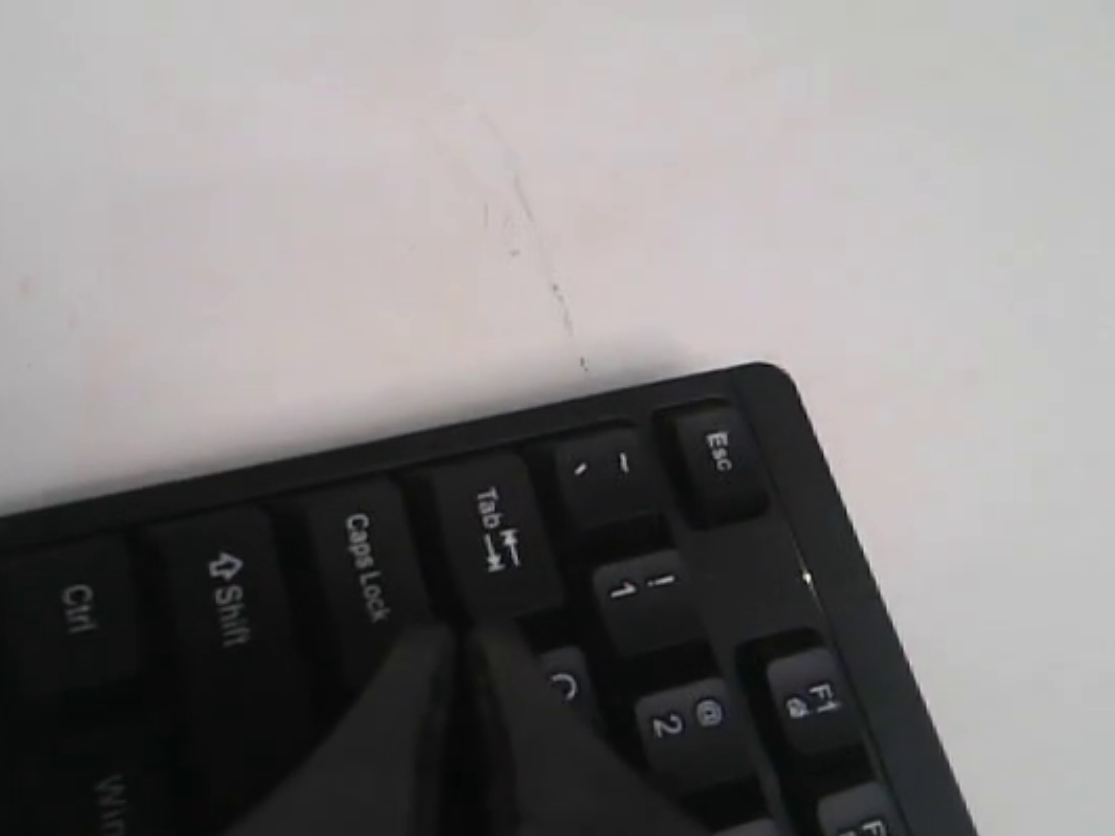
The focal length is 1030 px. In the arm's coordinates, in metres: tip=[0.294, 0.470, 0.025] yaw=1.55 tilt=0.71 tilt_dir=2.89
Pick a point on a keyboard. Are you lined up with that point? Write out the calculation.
Keyboard: pixel (105, 671)
Spot straight below the gripper: (399, 763)
Gap right in the picture ≈ -0.041 m
Gap up in the picture ≈ 0.010 m
Picture right, in the arm's axes = (cos(yaw), sin(yaw)) = (cos(1.55), sin(1.55)) = (0.021, 1.000)
Picture up, in the arm's axes = (-sin(yaw), cos(yaw)) = (-1.000, 0.021)
Move = gap right × picture right + gap up × picture up = -0.041 × (0.021, 1.000) + 0.010 × (-1.000, 0.021) = (-0.011, -0.041) m
New position = tip + move = (0.294, 0.470) + (-0.011, -0.041) = (0.283, 0.429) m
Distance to move = √((-0.011)² + (-0.041)²) = 0.042 m
Lined up (within 0.02 m)? 0.042 ≥ 0.02, so no
